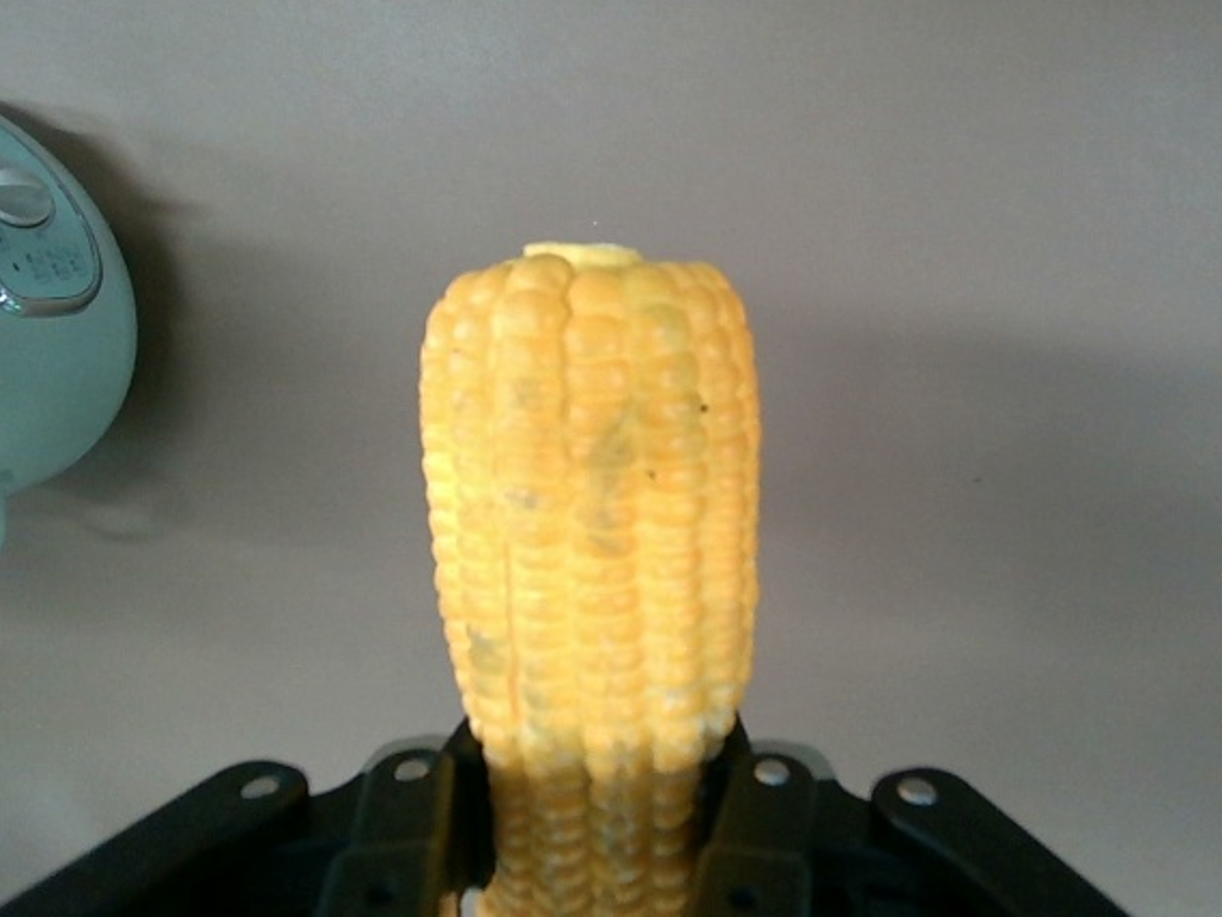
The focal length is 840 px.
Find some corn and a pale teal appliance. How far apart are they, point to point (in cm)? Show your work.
Corn: pixel (588, 388), depth ≈ 10.3 cm
Pale teal appliance: pixel (57, 313), depth ≈ 44.7 cm
Offset in the image plane ≈ 32.7 cm
Depth offset = 44.7 − 10.3 = 34.4 cm
Total distance = √(offset in the image plane² + depth offset²) = √(32.7² + 34.4²) = 47.5 cm
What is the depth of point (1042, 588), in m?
0.524
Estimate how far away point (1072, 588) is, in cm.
52.3
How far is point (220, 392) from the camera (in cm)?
53.8
